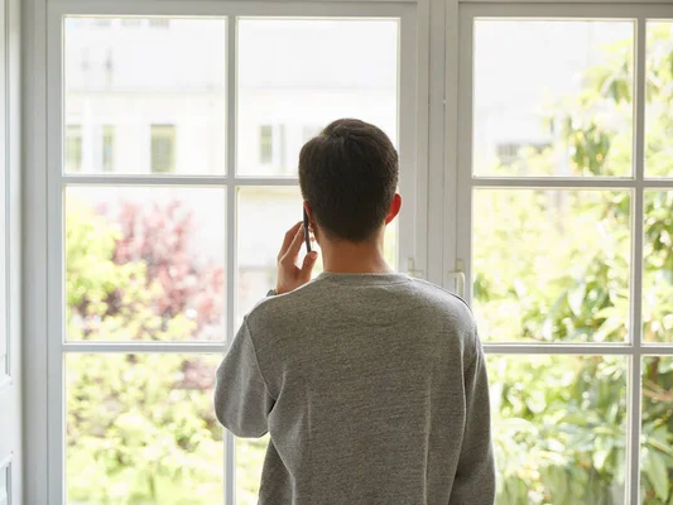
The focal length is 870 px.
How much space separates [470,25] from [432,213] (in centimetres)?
45

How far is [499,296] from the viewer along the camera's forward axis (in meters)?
2.08

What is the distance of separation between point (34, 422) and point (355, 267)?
1.11 meters

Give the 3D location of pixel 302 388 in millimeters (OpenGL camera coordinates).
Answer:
(-49, -194, -1244)

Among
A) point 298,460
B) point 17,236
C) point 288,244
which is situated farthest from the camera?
point 17,236

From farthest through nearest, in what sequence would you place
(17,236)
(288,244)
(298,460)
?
(17,236), (288,244), (298,460)

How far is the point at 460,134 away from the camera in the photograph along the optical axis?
204cm

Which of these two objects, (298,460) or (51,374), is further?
(51,374)

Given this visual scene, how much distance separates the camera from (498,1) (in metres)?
2.04

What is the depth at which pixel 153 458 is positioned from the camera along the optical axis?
81.8 inches

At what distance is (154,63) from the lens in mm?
2040

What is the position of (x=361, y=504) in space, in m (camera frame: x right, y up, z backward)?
(0.04, -0.36, -1.25)

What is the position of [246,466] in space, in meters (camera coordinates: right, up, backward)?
(-0.21, -0.51, -2.08)

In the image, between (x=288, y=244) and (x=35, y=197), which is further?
(x=35, y=197)

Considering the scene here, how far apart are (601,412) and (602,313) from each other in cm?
24

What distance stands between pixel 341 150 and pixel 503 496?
3.86 ft

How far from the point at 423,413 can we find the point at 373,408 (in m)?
0.07

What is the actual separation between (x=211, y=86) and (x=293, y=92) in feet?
0.63

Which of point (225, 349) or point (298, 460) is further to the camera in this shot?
point (225, 349)

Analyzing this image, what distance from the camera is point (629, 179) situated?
206 cm

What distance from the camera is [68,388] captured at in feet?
6.78

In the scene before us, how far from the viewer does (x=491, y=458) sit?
4.52ft

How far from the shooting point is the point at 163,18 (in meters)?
2.03
